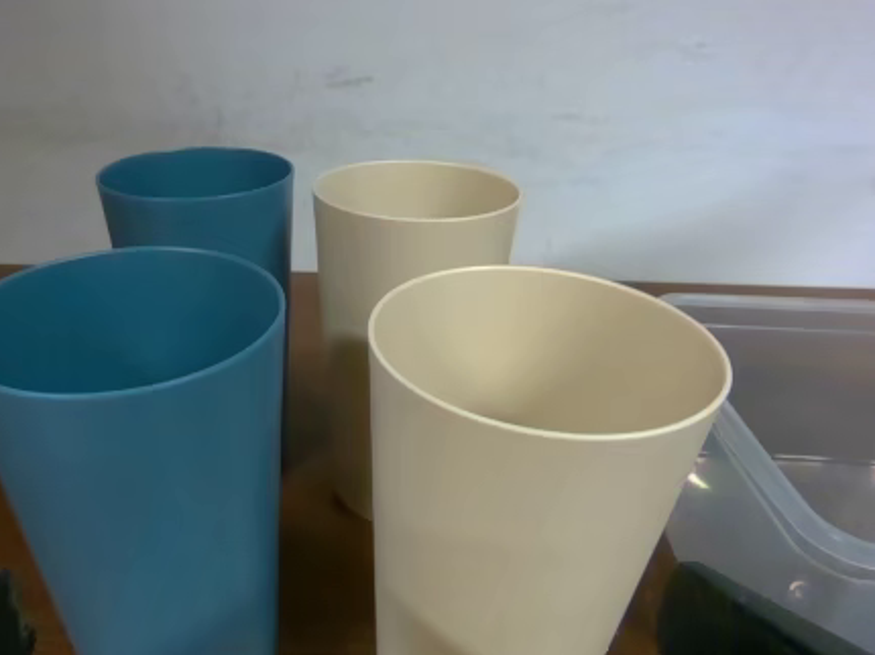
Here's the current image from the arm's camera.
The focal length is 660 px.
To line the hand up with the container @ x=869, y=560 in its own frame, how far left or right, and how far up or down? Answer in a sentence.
To line the gripper up with the container @ x=869, y=560 in its own frame, it should move 164 millimeters to the right and 72 millimeters down.
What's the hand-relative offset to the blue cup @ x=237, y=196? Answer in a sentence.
Move 46 millimeters to the left, 15 millimeters up and 207 millimeters forward.
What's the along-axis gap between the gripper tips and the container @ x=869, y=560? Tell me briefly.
87 millimeters in the pointing direction.
